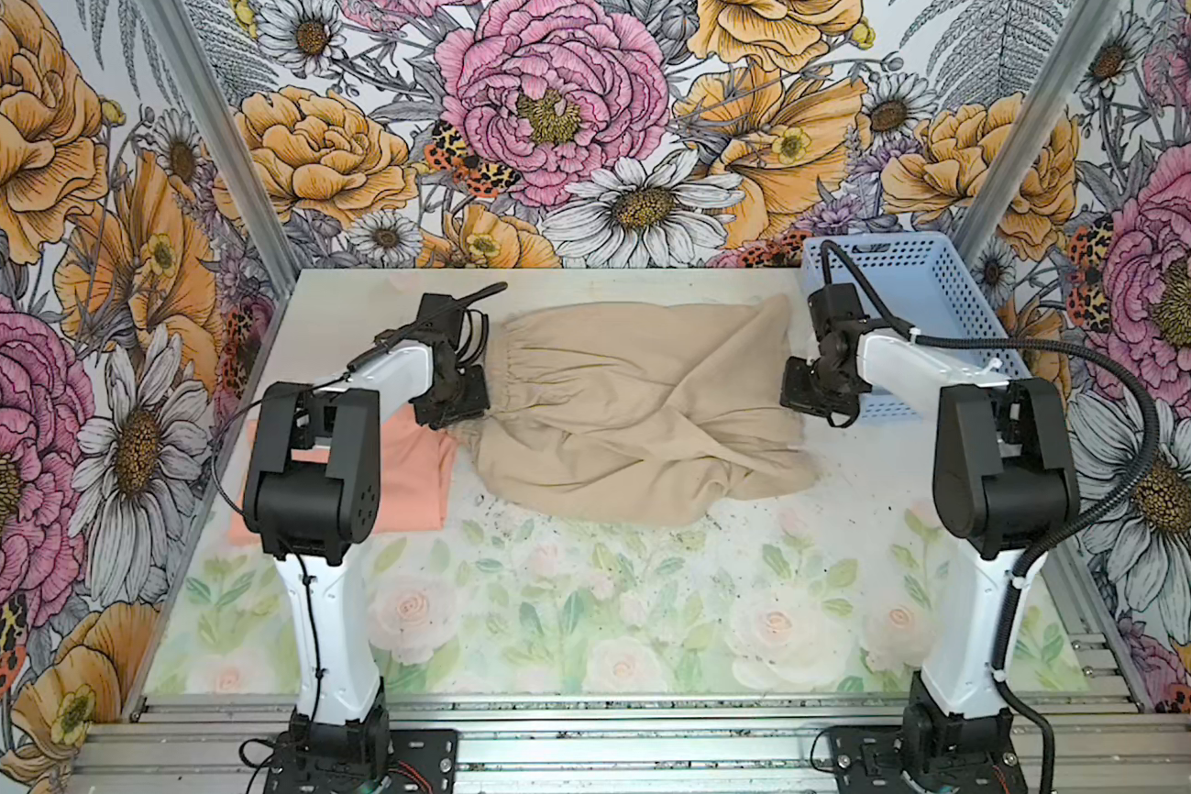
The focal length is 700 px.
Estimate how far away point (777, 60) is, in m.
0.983
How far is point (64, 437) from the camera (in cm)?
74.6
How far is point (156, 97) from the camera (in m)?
0.909
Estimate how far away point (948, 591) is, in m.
0.636
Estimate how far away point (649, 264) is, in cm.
127.5
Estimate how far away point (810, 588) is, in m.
0.889
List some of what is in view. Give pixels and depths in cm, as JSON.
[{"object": "aluminium rail frame", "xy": [138, 755], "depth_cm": 81.0}]
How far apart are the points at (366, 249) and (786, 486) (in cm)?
81.2
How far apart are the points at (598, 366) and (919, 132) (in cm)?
60.7
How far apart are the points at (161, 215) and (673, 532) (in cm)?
79.4
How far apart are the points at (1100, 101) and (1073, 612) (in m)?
0.664
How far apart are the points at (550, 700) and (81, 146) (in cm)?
82.2
